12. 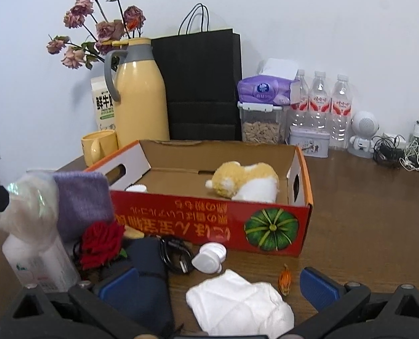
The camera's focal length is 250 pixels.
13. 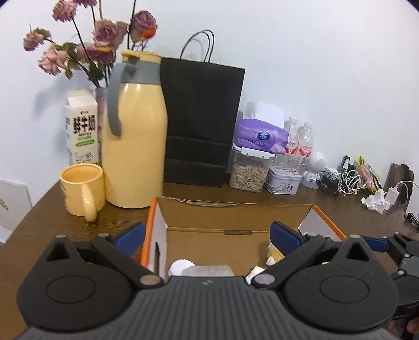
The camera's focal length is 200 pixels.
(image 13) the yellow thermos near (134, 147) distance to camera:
34cm
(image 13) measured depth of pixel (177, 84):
44cm
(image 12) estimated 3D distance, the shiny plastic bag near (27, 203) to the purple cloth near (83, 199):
7cm
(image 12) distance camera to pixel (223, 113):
65cm
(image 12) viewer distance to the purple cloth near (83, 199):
22cm
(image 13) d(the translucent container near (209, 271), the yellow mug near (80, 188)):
26cm
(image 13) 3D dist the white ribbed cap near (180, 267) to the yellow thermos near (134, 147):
22cm
